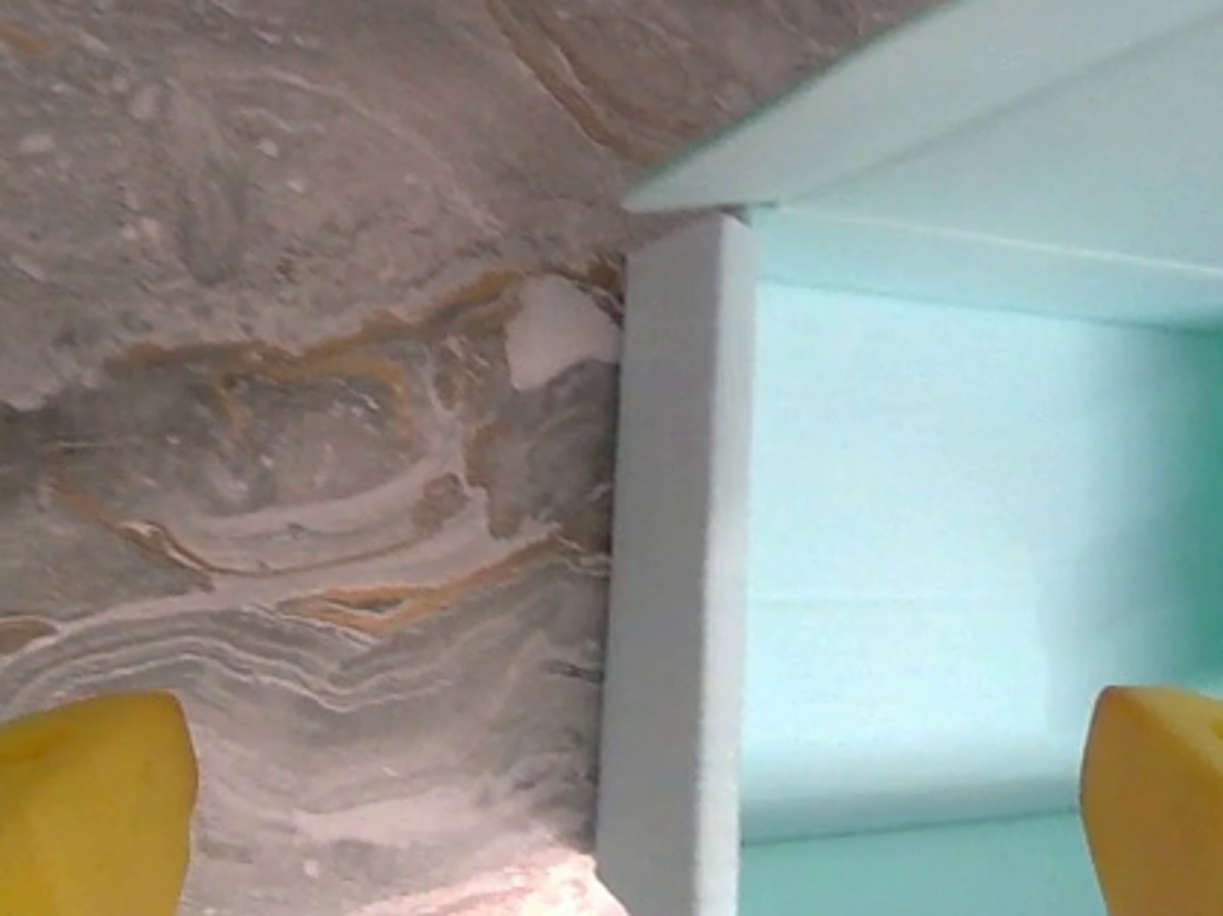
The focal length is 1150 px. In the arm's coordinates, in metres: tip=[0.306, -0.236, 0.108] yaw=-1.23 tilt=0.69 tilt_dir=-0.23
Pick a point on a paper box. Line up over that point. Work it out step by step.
Paper box: pixel (1043, 392)
Spot straight below the gripper: (395, 619)
Gap right in the picture ≈ 0.127 m
Gap up in the picture ≈ 0.038 m
Picture right, in the arm's axes = (cos(yaw), sin(yaw)) = (cos(-1.23), sin(-1.23)) = (0.334, -0.942)
Picture up, in the arm's axes = (-sin(yaw), cos(yaw)) = (0.942, 0.334)
Move = gap right × picture right + gap up × picture up = 0.127 × (0.334, -0.942) + 0.038 × (0.942, 0.334) = (0.078, -0.107) m
New position = tip + move = (0.306, -0.236) + (0.078, -0.107) = (0.384, -0.343) m
Length of the move = √(0.078² + (-0.107)²) = 0.132 m
Lined up to begin with (within 0.02 m)? 0.132 ≥ 0.02, so no
